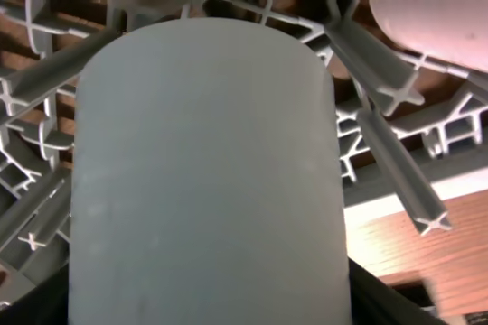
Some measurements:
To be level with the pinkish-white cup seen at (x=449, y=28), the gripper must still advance 2.0 centimetres.
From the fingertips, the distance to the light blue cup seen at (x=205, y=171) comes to 4.9 centimetres.
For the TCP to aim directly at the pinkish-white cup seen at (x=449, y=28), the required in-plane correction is 6.7 centimetres to the right and 7.1 centimetres up.
